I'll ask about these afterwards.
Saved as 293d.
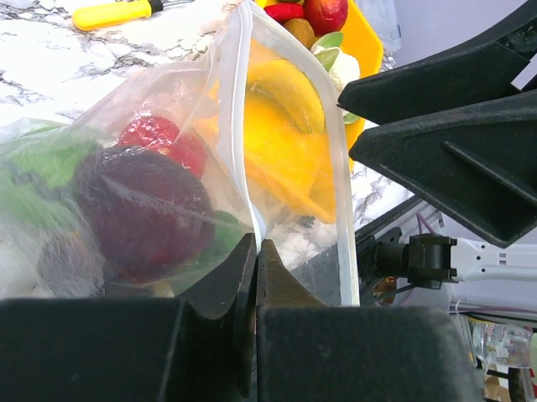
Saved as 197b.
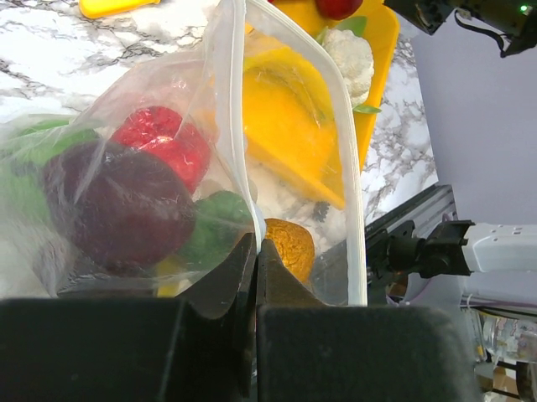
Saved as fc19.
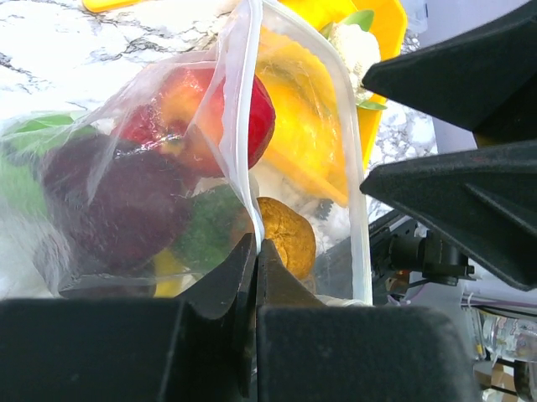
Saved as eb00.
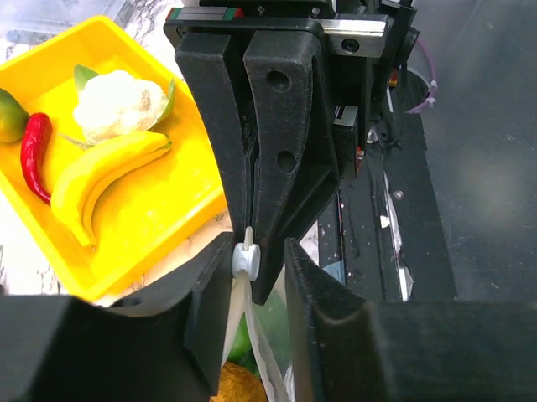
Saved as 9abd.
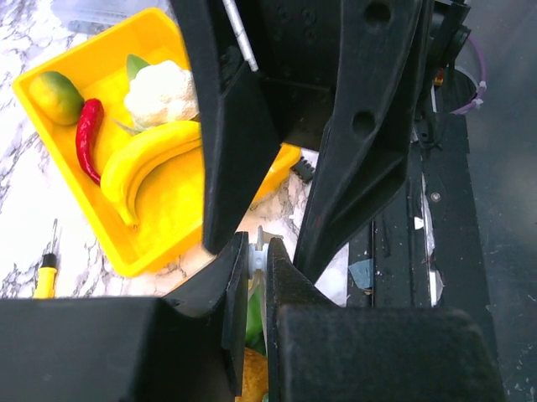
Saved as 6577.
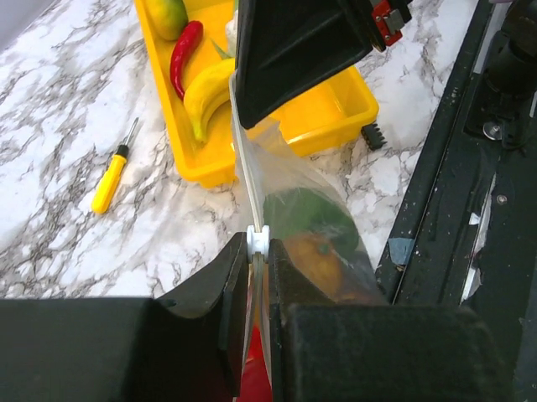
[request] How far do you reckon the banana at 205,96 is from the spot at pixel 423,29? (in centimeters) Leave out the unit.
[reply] 37.0
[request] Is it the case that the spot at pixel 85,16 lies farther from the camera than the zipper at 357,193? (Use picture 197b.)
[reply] Yes.
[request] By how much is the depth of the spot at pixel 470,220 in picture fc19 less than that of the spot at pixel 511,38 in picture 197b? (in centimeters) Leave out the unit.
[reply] 20.2
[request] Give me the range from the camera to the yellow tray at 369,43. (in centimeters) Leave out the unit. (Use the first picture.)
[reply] 58.8
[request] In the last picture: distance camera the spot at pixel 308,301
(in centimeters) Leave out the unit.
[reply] 8.0
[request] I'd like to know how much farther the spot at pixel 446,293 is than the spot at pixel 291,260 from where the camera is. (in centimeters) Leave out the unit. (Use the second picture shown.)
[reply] 56.1
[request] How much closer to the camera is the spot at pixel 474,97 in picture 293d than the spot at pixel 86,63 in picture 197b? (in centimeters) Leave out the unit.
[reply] 13.5
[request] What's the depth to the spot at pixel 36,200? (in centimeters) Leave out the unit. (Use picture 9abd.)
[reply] 45.5
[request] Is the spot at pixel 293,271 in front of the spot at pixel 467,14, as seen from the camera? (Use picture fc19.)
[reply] Yes.
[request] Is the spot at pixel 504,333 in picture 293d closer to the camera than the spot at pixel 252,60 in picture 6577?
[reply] No.
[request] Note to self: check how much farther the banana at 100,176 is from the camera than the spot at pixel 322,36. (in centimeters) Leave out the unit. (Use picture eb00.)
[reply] 27.8
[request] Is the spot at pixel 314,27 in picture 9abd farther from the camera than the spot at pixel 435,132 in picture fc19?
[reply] No.
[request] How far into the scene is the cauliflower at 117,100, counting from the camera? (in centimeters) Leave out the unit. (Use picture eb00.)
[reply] 39.3
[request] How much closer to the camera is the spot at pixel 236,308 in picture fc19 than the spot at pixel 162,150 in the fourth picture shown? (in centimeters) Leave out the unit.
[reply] 35.8
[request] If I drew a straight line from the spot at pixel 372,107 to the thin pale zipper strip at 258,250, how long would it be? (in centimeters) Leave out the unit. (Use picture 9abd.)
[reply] 6.7
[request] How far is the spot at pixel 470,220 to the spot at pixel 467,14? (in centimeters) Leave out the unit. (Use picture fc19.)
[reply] 73.1
